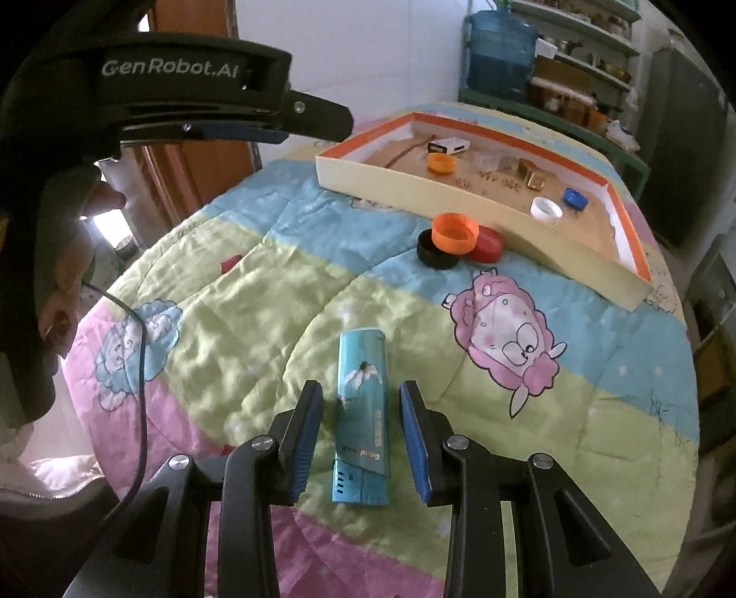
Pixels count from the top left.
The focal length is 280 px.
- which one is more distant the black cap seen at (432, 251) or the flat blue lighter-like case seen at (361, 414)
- the black cap
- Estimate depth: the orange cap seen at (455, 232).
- roughly 16.6 centimeters
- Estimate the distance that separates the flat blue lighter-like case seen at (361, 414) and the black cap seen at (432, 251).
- roughly 10.9 centimeters
